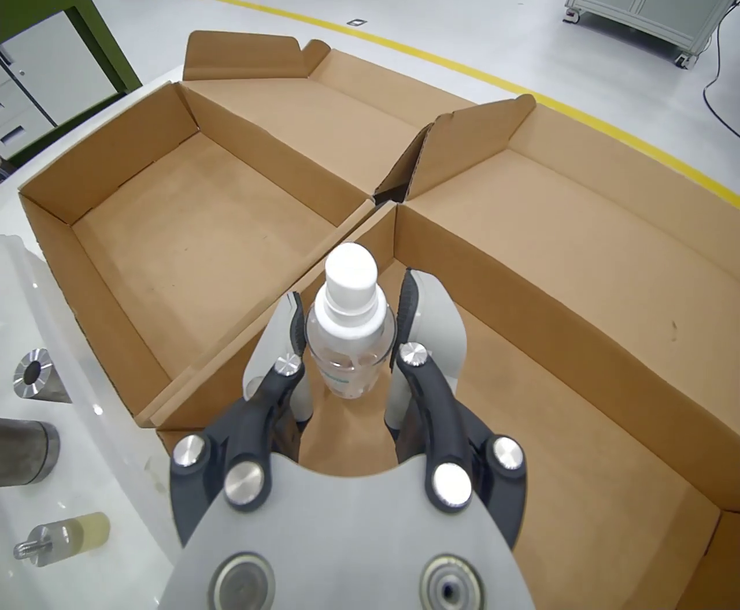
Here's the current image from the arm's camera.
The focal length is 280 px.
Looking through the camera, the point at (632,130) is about 118 cm away.
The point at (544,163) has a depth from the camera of 29 cm.
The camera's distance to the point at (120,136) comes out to 30 cm.
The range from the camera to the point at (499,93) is 134 cm.
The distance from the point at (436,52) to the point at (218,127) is 182 cm.
